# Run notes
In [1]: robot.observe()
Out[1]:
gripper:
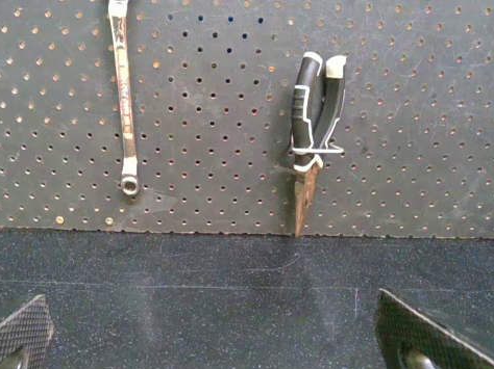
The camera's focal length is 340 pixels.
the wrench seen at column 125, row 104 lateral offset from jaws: Left by 8.5 centimetres
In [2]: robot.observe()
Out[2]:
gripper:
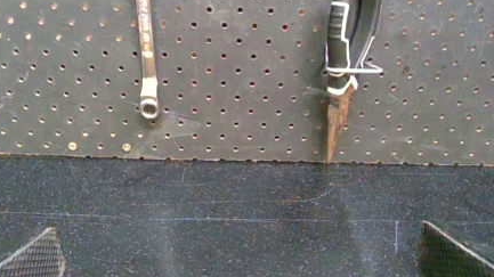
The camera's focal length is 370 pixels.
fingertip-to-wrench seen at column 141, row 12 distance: 24.3 centimetres
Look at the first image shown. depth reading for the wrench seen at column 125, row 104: 30.0 centimetres
